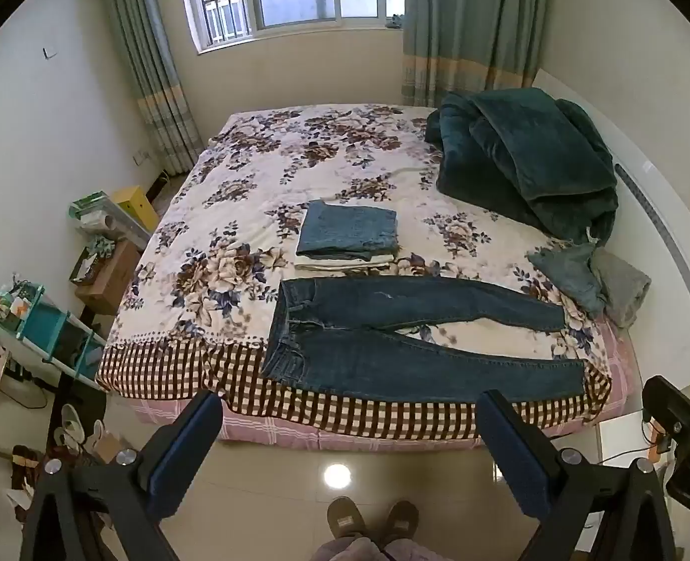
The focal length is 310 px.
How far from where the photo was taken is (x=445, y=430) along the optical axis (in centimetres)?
66.9

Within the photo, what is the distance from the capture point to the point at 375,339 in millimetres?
816

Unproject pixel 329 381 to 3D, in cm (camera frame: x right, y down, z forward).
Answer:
(-4.0, 25.4, 74.0)

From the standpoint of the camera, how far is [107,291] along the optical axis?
1.309 metres

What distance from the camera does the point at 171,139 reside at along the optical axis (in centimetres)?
197.8

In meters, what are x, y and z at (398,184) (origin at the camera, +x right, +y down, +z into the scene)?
(0.222, -0.405, 1.226)

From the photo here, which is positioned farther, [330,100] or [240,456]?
[330,100]

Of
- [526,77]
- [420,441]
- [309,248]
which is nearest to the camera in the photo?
[420,441]

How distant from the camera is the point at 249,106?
1946mm

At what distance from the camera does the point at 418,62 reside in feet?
5.072

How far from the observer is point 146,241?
1.689 metres

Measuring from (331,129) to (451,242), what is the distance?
38.31 inches

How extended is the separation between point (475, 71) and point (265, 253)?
72.02 inches

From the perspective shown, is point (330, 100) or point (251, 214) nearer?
point (251, 214)

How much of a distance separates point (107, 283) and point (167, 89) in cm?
145.5

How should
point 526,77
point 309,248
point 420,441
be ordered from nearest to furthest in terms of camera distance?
point 420,441, point 309,248, point 526,77

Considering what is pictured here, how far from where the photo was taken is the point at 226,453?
104.1 cm

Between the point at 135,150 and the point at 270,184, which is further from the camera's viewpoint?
the point at 135,150

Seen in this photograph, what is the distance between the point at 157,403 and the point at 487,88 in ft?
8.201

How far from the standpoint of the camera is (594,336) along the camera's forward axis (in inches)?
30.10

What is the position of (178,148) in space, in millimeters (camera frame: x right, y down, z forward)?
(-1360, -1097, 2050)

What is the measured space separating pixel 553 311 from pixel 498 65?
1.682 metres

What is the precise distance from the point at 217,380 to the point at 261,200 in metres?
0.758
